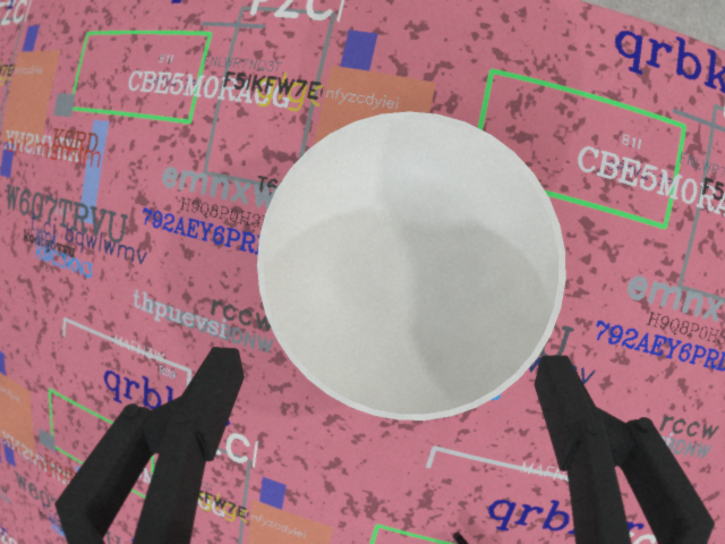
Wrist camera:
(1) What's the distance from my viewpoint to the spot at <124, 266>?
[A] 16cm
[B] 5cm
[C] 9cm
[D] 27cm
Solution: D
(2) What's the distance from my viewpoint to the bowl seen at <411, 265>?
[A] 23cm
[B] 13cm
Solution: A
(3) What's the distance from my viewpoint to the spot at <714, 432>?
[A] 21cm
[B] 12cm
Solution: A
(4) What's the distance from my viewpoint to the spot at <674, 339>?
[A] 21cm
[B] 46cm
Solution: A
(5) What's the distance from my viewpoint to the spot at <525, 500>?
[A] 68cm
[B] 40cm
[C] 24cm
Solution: C
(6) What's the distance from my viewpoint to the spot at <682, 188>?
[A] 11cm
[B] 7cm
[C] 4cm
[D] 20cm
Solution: D
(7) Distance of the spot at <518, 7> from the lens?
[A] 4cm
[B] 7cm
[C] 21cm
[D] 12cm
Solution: C
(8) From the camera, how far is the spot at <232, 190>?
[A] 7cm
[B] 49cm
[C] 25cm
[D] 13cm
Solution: C
